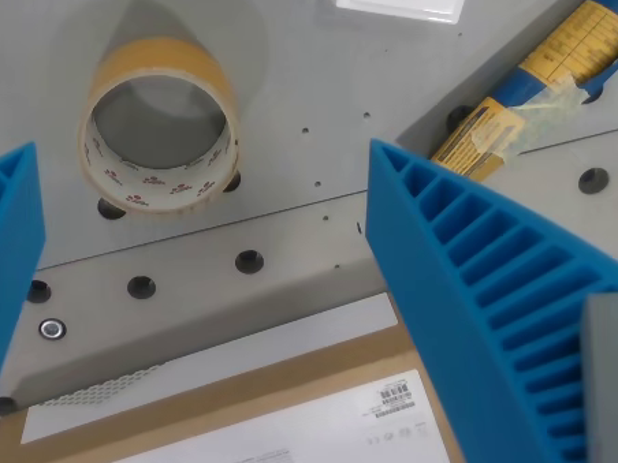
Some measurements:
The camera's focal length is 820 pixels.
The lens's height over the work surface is 436 mm.
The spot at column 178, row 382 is 28 mm above the work surface.
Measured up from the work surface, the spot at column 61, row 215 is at 0 mm.
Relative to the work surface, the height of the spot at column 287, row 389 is 60 mm.
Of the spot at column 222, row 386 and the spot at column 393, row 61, the spot at column 393, row 61 is lower.
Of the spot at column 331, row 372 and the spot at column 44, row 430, the spot at column 44, row 430 is lower.
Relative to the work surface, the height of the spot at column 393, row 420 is 66 mm.
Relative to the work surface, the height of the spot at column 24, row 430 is 26 mm.
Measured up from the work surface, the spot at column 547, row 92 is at 31 mm.
